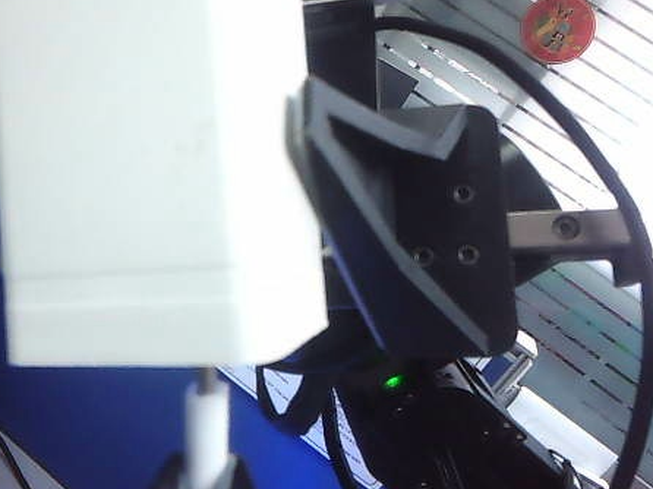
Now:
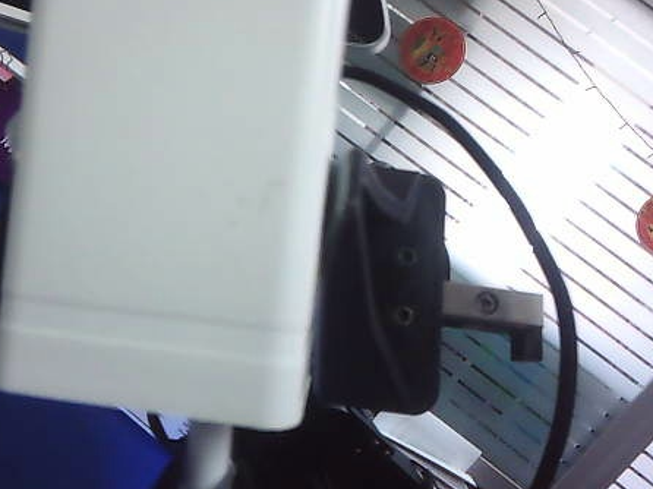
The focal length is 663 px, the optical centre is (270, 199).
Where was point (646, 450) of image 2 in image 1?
out of view
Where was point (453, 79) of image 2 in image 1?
[581, 58]
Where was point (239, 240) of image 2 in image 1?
moved
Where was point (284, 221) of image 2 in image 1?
moved
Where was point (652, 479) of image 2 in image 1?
out of view
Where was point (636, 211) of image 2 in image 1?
out of view
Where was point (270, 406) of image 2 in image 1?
moved
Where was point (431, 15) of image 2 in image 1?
out of view
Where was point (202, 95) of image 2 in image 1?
moved
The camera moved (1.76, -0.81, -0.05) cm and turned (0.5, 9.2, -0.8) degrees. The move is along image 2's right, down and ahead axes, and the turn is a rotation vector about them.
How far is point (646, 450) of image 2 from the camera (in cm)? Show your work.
Match in image 1: out of view, so can't triangulate
Estimated depth: about 179.4 cm
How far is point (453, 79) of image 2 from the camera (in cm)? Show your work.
Match in image 1: (581, 58)
Lens distortion: small
With the camera's turn undone = (581, 58) rotated by (-0.5, -9.2, 0.8) degrees = (461, 76)
Parallax in x = 461 - 453 = 8 px, too small to triangulate
Estimated depth: about 180.0 cm
